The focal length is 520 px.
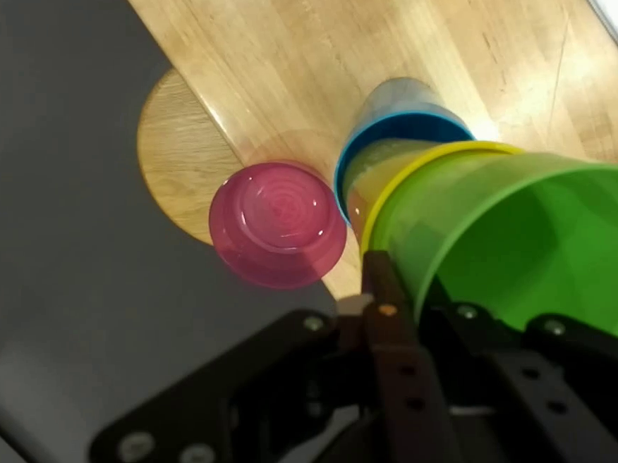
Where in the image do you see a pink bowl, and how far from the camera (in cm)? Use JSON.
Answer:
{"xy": [281, 227], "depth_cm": 49.1}

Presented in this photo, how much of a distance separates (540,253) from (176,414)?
0.586ft

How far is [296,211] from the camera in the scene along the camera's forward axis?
48.1 centimetres

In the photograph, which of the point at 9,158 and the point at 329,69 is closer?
the point at 329,69

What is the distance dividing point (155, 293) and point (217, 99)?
1485 mm

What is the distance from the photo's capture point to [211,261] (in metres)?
1.73

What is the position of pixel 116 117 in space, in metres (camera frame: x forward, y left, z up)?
(1.546, 0.575, 0.342)

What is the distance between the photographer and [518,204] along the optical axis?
22.5cm

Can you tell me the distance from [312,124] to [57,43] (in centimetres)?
132.4

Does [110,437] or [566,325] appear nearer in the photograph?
[110,437]

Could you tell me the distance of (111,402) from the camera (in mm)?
2101

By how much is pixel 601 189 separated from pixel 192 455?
16.7 centimetres

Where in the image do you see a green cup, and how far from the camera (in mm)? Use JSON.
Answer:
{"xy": [568, 263], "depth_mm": 208}

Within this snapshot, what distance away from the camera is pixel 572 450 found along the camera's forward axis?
0.245ft

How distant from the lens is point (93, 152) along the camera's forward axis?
1607mm

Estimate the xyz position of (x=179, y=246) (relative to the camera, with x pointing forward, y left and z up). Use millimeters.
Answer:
(1719, 431, -49)

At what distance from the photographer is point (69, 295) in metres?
1.88

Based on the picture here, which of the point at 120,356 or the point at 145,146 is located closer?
the point at 145,146

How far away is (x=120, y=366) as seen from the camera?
6.565ft
